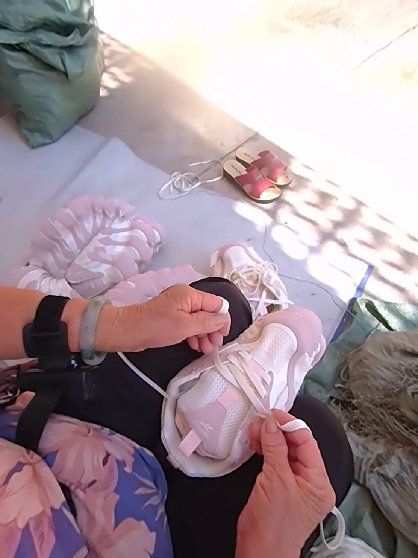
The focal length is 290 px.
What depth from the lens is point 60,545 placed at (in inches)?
7.54

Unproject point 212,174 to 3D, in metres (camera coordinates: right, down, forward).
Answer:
(0.014, -0.376, 1.041)

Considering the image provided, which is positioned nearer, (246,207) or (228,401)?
(228,401)

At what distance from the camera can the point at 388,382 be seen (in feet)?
1.98

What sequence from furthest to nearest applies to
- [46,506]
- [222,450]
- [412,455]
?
[412,455]
[222,450]
[46,506]

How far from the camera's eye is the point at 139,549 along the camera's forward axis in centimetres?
24.9

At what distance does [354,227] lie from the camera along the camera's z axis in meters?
0.93

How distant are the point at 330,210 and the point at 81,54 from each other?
0.95m

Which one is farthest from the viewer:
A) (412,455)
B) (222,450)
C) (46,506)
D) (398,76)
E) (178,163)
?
(398,76)

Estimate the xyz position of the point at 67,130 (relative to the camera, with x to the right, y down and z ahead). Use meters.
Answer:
(-0.567, -0.597, 1.159)

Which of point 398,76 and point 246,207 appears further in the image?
point 398,76

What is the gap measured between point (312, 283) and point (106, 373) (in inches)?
25.97

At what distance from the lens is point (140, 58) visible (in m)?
1.39

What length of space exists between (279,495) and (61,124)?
4.417ft

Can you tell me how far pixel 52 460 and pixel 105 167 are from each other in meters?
0.99

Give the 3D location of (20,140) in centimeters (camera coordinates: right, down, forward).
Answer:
(-73.1, -53.7, 111.9)

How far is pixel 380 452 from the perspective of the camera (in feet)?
1.89

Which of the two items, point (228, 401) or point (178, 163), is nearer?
point (228, 401)

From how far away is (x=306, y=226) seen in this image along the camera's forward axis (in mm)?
935

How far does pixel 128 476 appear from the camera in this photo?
29.2cm

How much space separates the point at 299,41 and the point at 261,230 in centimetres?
114.4

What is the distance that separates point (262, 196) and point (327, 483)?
0.85 meters

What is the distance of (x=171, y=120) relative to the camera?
1168mm
